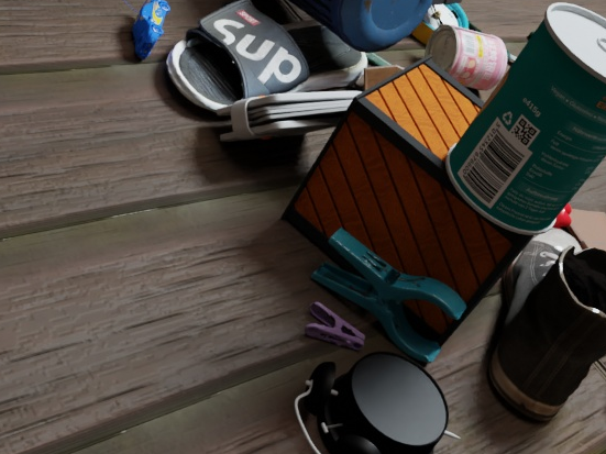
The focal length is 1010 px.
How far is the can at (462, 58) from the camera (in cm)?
118.4
